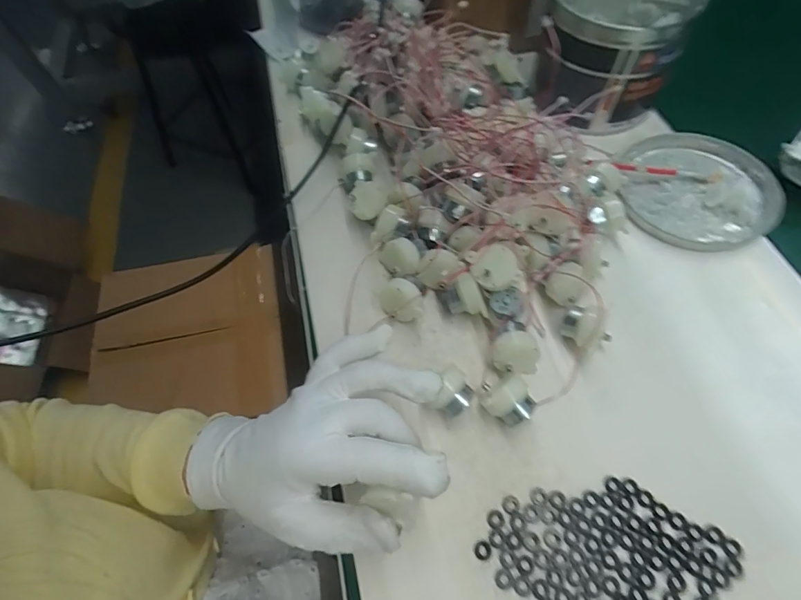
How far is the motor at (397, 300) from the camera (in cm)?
32.1
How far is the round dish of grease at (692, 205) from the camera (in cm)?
37.6
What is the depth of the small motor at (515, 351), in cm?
29.9
